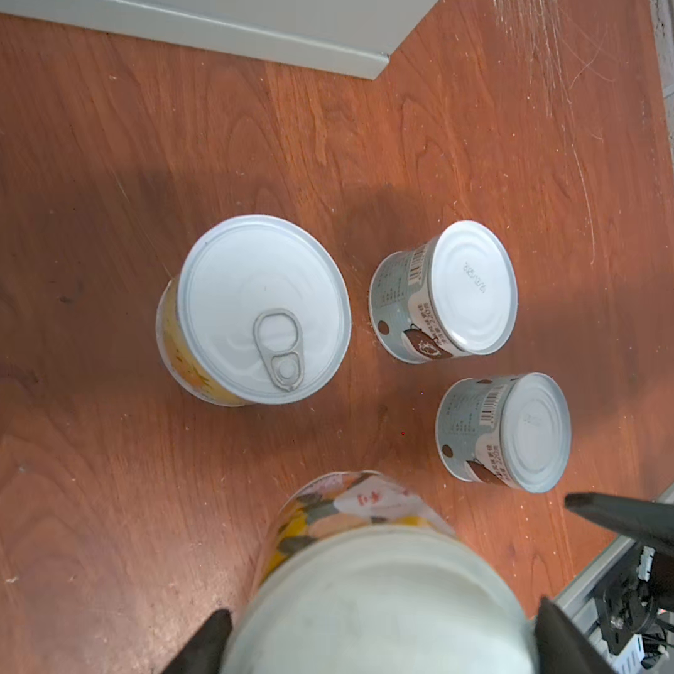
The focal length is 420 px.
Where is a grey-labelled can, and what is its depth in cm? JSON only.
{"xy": [504, 427], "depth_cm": 26.4}
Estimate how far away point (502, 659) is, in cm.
8.5
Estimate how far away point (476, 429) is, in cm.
28.2
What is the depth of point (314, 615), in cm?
7.7
